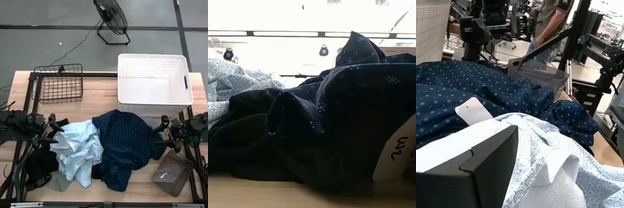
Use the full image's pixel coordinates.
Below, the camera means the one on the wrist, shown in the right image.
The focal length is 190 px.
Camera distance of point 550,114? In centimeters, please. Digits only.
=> 39.0
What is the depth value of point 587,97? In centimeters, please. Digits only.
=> 103.3
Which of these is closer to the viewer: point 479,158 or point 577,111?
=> point 479,158
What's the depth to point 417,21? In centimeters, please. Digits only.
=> 41.0
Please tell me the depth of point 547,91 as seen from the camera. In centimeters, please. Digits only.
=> 42.6
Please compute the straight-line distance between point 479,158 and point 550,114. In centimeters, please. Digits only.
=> 33.0
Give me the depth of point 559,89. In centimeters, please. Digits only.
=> 67.7
